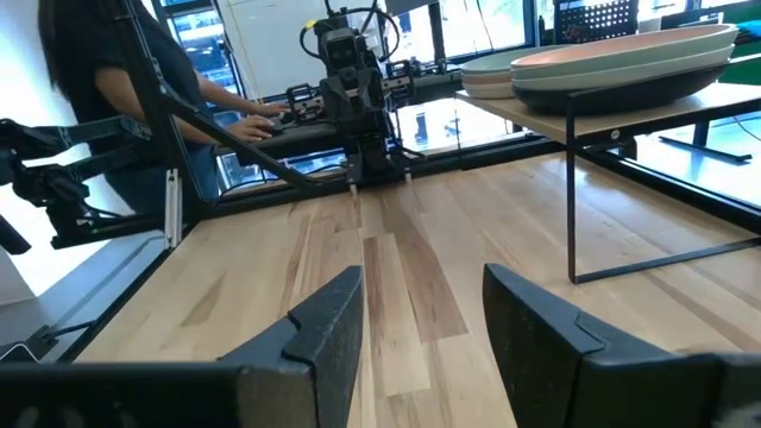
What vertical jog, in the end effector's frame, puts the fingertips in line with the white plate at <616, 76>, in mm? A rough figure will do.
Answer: It's 51 mm up in the gripper's frame.
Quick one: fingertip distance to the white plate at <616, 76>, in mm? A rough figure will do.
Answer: 313 mm in a straight line.
